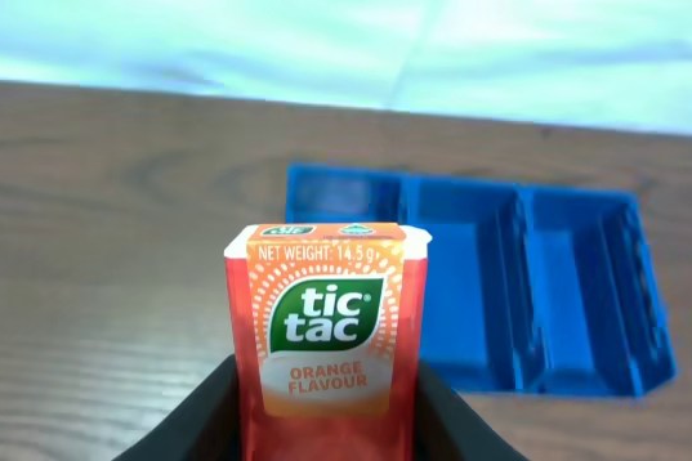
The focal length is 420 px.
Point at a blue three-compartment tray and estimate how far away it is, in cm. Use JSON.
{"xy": [543, 317], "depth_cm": 30.9}
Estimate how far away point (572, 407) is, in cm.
36.7
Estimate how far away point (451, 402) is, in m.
0.07
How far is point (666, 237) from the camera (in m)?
0.44
